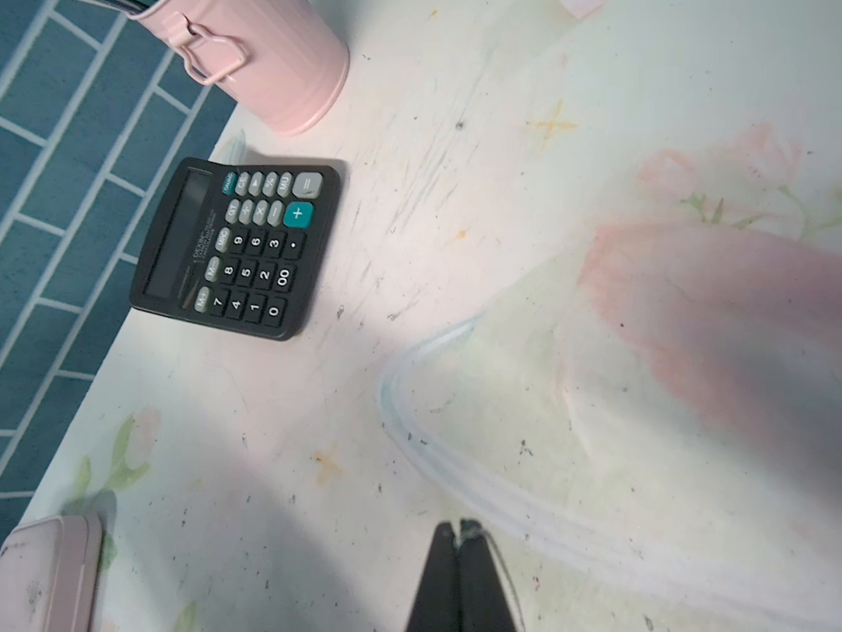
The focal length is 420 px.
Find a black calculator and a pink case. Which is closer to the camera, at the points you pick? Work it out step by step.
Black calculator: at (239, 226), depth: about 31.2 cm
Pink case: at (252, 40), depth: about 28.0 cm
Depths: 28.0 < 31.2
Closer: pink case
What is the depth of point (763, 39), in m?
0.201
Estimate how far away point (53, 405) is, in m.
0.433
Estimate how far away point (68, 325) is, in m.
0.421
